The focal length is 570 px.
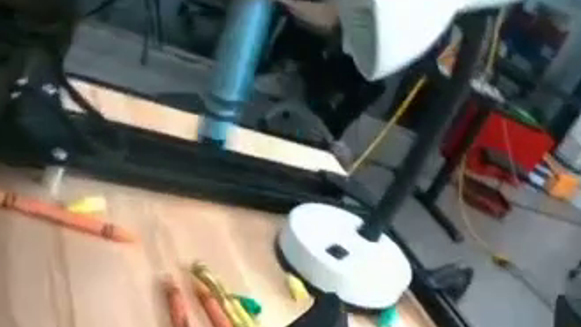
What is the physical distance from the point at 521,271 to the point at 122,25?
267.2 centimetres

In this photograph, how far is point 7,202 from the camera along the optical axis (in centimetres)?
41.5

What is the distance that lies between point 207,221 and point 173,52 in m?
3.225

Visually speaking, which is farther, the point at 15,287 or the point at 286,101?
the point at 286,101

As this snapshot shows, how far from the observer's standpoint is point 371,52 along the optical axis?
41.1 centimetres

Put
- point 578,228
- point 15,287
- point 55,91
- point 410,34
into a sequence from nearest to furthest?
point 15,287, point 410,34, point 55,91, point 578,228

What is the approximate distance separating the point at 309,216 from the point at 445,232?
2.758 m

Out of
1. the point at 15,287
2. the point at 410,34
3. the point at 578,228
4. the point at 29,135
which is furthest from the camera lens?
the point at 578,228

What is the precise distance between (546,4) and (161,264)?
489.7cm

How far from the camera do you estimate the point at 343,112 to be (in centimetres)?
354.6

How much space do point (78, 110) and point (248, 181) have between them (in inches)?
6.00

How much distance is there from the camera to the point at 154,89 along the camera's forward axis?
2.983 metres

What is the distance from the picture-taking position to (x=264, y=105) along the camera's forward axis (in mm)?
3428

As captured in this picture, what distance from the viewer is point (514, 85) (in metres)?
4.796

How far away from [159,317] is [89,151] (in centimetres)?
16.8

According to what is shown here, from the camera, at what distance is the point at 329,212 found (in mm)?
551

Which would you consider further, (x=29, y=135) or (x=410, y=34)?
(x=29, y=135)

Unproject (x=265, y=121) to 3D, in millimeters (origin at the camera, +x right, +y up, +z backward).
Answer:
(-119, 228, -3298)

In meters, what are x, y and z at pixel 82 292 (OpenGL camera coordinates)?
(-0.124, -0.079, -0.372)

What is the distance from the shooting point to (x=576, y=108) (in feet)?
15.495

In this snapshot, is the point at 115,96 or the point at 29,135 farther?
the point at 115,96

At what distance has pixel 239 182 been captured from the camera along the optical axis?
559 millimetres

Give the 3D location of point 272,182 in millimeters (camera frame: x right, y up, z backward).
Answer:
(-15, -20, -588)
